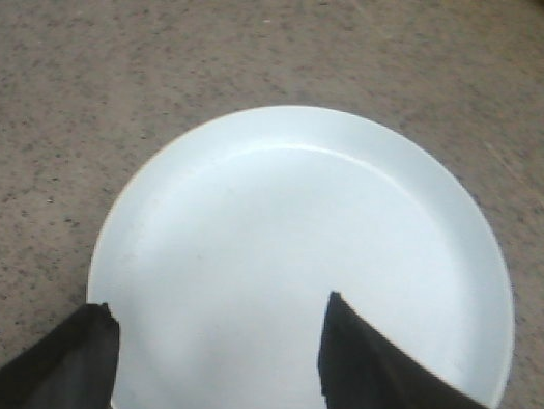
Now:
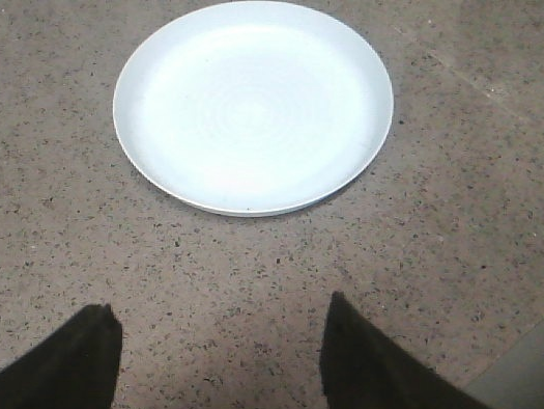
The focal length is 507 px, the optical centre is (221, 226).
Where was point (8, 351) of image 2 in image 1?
out of view
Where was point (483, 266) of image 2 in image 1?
out of view
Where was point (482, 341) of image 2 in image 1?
out of view
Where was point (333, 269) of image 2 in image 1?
out of view
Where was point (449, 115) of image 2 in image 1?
out of view
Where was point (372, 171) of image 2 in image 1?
out of view
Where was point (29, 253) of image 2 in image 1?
out of view
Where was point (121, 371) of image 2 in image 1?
out of view
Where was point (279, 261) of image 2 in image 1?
out of view
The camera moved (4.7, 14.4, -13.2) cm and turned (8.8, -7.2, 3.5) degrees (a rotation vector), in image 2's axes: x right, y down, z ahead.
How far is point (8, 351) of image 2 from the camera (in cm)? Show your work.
Match in image 1: out of view, so can't triangulate
Estimated depth ≈ 28.2 cm
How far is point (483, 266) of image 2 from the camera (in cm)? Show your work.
Match in image 1: out of view, so can't triangulate
Estimated depth ≈ 29.1 cm
